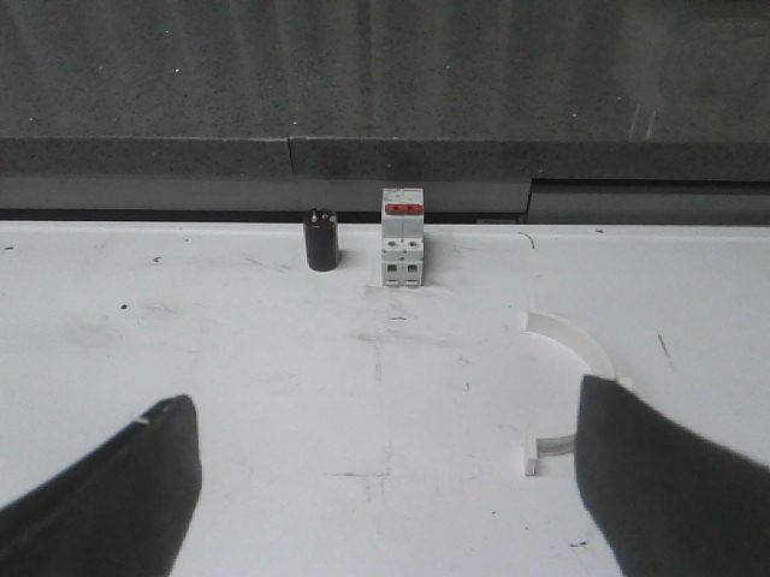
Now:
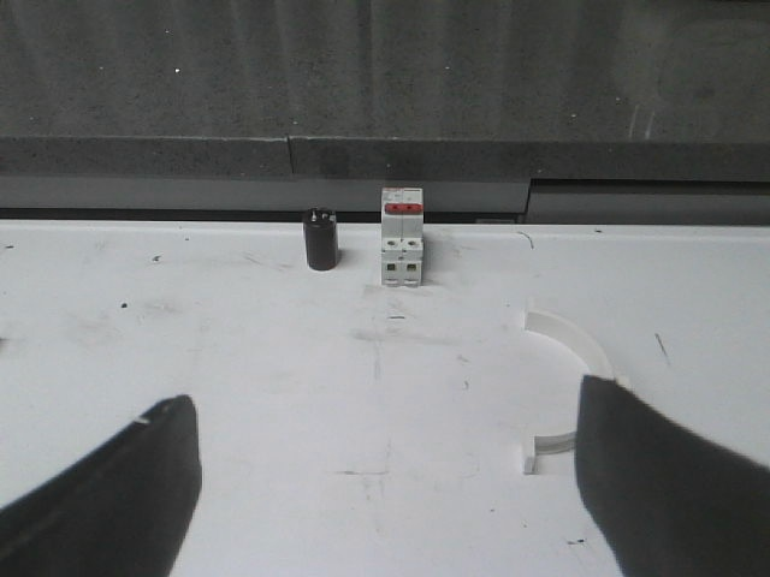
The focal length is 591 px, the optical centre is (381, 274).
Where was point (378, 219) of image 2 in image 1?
[378, 219]
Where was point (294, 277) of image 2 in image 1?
[294, 278]
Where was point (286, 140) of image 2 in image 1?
[286, 140]
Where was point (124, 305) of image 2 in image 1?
[124, 307]
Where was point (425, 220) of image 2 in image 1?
[425, 221]
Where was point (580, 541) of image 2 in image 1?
[582, 543]
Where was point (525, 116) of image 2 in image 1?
[525, 115]
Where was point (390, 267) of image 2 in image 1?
[391, 268]
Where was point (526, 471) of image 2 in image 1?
[528, 473]
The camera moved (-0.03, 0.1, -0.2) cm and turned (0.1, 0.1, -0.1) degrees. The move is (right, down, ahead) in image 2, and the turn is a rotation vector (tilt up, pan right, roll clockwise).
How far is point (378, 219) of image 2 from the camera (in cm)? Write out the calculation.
Match in image 1: (378, 219)
Lens distortion: small
With the camera's turn undone = (378, 219) rotated by (-0.1, -0.1, 0.1) degrees = (377, 220)
Parallax in x = 377 - 378 = -1 px, too small to triangulate
Depth by eye: about 61.1 cm
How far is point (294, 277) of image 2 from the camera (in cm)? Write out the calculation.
Match in image 1: (294, 278)
Lens distortion: small
With the camera's turn undone = (294, 278) rotated by (-0.1, -0.1, 0.1) degrees = (293, 279)
Parallax in y = 279 - 277 = 2 px, too small to triangulate
Depth by eye: about 53.7 cm
